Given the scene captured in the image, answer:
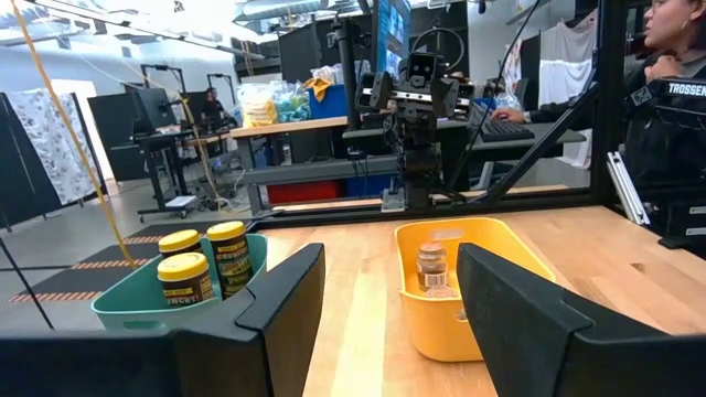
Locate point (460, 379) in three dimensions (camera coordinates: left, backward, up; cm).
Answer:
(-9.5, -32.4, -16.2)

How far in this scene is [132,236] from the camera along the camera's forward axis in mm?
3575

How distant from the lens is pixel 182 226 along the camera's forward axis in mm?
3684

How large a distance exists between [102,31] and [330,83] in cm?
408.8

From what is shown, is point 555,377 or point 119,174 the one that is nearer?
point 555,377

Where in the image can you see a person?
(666,68)

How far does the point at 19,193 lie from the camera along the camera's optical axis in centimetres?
442.6

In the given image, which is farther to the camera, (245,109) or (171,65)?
(171,65)

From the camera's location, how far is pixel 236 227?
47.8cm

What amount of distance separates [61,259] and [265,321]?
4.14 meters

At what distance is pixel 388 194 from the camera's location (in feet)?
2.84

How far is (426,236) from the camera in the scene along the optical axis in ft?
1.63

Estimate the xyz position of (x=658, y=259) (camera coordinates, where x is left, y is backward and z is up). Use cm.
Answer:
(-41.5, -48.5, -7.9)

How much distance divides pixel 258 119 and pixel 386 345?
2257 mm

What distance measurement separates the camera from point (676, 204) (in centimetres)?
68.6

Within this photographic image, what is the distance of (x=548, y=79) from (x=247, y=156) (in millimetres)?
4532

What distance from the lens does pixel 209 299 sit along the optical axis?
359 millimetres

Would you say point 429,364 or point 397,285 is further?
point 397,285
